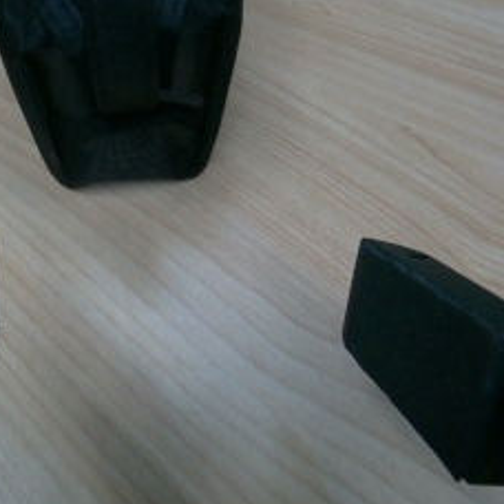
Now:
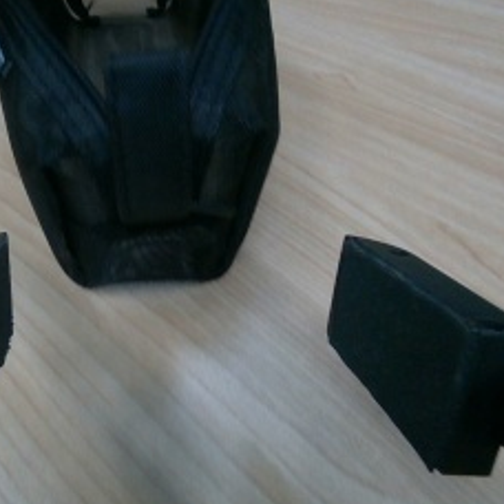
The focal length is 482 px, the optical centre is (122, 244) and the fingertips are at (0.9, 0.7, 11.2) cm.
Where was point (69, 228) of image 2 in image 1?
[53, 123]
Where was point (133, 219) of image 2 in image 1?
[110, 110]
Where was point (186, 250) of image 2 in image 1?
[162, 146]
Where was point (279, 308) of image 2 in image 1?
[251, 200]
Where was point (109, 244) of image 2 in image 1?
[90, 140]
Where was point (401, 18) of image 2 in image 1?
out of view
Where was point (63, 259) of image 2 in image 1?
[49, 160]
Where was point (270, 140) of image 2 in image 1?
[233, 29]
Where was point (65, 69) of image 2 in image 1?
out of view
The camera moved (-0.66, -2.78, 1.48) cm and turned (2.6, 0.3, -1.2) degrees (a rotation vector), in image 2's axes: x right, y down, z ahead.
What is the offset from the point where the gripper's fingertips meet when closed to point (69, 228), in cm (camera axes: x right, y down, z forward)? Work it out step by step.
Same point in image 1: (53, 123)
Lens distortion: small
Corrected for the turn = (53, 123) rotated by (-2.6, -0.3, 1.2) degrees = (53, 144)
Parallax in y = 144 − 228 = -84 px
Pixels from centre = 144 − 244 = -100 px
Depth = (focal length × move down − pixels from centre × move ahead) / parallax = (482 × (-2.78) − (-100) × 1.48) / (-84) = (-1339.96 − (-148)) / (-84) = -1191.96 / (-84) = 14.2 cm
Right of the camera = (x − centre x) × depth / focal length = (69 − 122) × 14.2 / 482 = -1.6 cm
Down from the camera = (y − centre y) × depth / focal length = (228 − 244) × 14.2 / 482 = -0.5 cm
Offset = (right, down, depth) − fingertips = (-1.6, -0.5, 14.2) − (0.9, 0.7, 11.2) = (-2.5, -1.2, 3.0) cm
Between the fingers? no
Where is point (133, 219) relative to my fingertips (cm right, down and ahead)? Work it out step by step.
Same point in image 1: (110, 110)
Lens distortion: small
Corrected for the turn = (110, 110) rotated by (-2.6, -0.3, 1.2) degrees = (110, 133)
Parallax in y = 133 − 219 = -86 px
Pixels from centre = 133 − 244 = -111 px
Depth = (focal length × move down − pixels from centre × move ahead) / parallax = (482 × (-2.78) − (-111) × 1.48) / (-86) = (-1339.96 − (-164.28)) / (-86) = -1175.68 / (-86) = 13.7 cm
Right of the camera = (x − centre x) × depth / focal length = (133 − 122) × 13.7 / 482 = 0.3 cm
Down from the camera = (y − centre y) × depth / focal length = (219 − 244) × 13.7 / 482 = -0.7 cm
Offset = (right, down, depth) − fingertips = (0.3, -0.7, 13.7) − (0.9, 0.7, 11.2) = (-0.6, -1.4, 2.5) cm
Between the fingers? no
